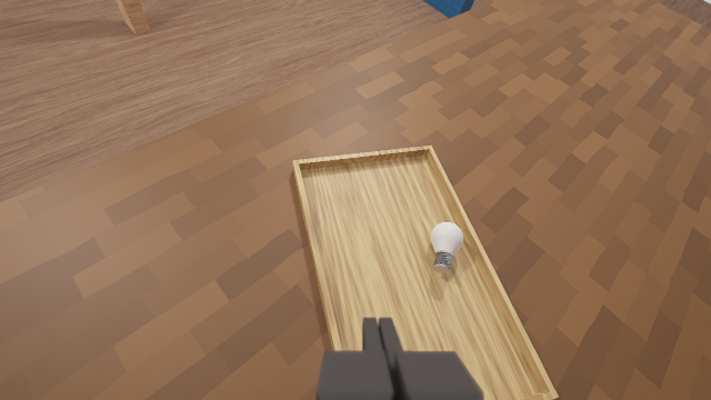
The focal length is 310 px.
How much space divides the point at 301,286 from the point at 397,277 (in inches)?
3.06

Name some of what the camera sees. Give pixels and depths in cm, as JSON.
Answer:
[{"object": "bulb", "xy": [446, 245], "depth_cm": 25.5}, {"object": "tray", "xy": [396, 275], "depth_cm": 25.8}]

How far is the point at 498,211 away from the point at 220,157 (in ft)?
0.911

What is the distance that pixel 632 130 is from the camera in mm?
430

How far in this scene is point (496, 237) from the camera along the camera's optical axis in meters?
0.298

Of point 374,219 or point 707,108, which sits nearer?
point 374,219

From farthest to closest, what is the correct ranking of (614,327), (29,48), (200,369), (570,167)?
(29,48)
(570,167)
(614,327)
(200,369)

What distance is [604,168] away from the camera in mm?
378

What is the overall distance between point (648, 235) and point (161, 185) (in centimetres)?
48.7

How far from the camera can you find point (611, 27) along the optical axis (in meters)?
0.601

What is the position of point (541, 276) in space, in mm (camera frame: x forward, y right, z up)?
(284, 170, -69)

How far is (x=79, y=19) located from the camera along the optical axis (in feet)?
4.370

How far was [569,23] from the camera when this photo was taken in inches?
22.71

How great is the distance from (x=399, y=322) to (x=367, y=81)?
28.6 cm

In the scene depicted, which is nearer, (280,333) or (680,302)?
(280,333)

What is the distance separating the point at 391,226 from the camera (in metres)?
0.282

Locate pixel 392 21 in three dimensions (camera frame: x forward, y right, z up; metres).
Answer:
(1.755, 0.210, 1.005)

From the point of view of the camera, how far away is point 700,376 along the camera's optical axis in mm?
259
